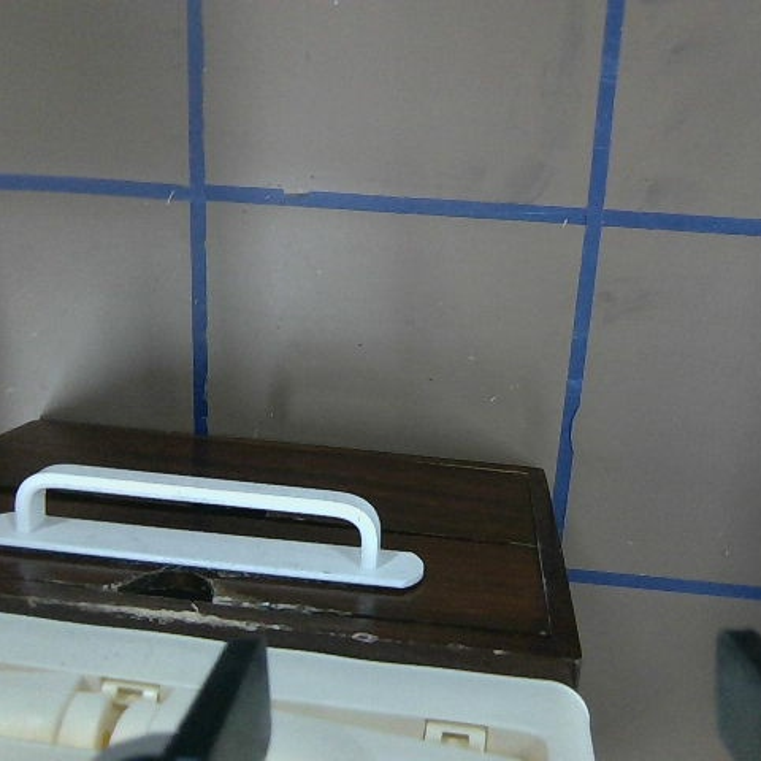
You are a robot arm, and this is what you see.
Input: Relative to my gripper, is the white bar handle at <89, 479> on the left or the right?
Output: Left.
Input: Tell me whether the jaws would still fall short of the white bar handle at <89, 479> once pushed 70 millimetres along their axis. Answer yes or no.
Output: Yes.
